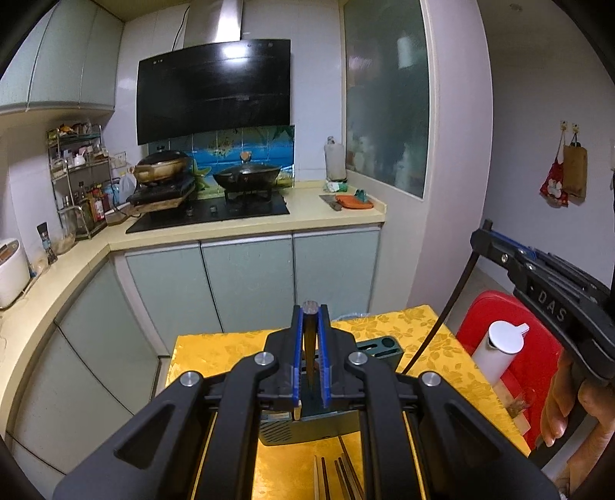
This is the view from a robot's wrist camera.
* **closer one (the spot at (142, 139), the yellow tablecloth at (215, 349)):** yellow tablecloth at (215, 349)
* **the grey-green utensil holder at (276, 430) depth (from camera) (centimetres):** 24.9
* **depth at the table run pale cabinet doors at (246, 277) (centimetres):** 96.2
